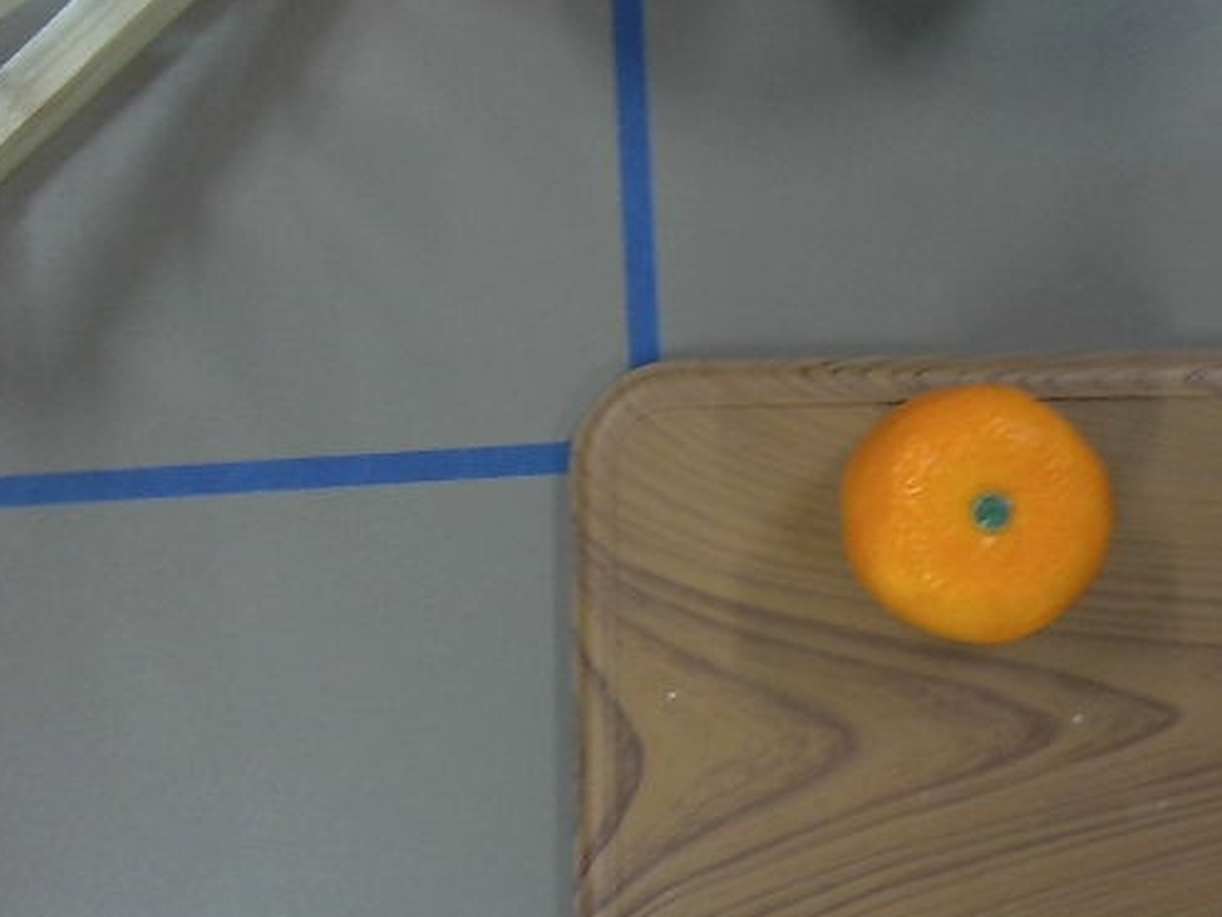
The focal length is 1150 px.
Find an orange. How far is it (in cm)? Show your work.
Pixel: (974, 494)
Endpoints: (881, 419), (1067, 606)
Size in pixels = √((1067 − 881)² + (606 − 419)²) = 264 px
True size ≈ 6.8 cm
Distance from the camera = focal length × true size / size in pixels = 1150 × 6.8 / 264 = 29.6 cm
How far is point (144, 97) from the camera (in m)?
0.370
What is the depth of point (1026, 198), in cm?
35.9
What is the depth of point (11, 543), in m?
0.367
